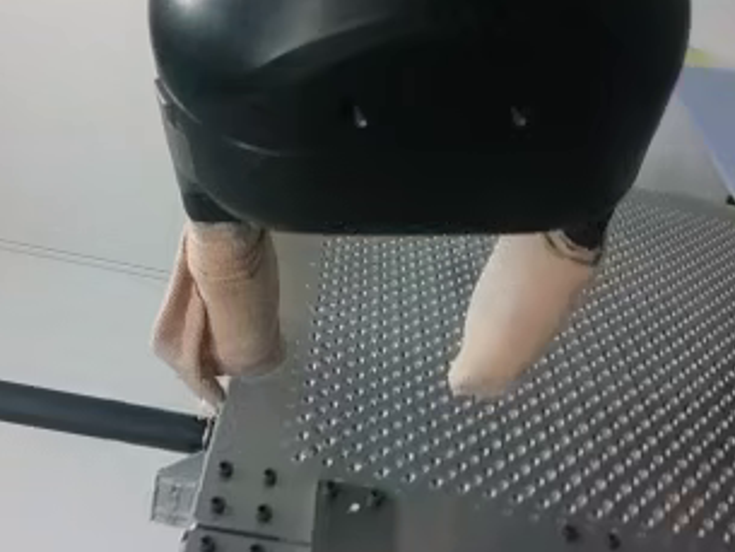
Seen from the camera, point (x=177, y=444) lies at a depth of 0.542 m.
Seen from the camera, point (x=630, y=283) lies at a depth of 0.846 m.
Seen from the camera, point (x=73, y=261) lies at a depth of 1.738 m.
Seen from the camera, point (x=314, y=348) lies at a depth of 0.614 m.
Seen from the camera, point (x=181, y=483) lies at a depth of 0.489 m.
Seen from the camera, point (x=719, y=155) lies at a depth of 1.230 m.
